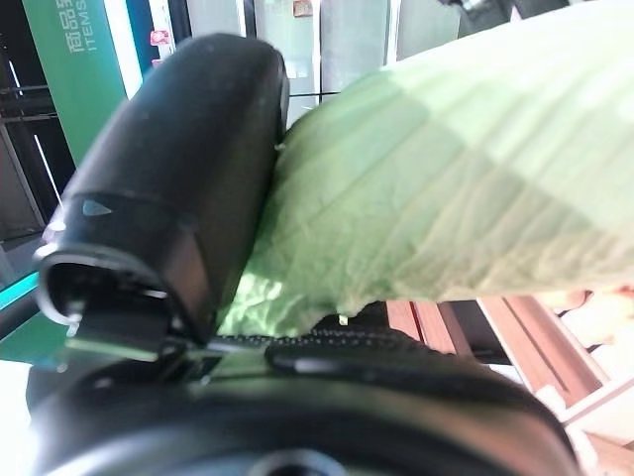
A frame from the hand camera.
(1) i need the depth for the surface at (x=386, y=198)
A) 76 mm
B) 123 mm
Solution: A
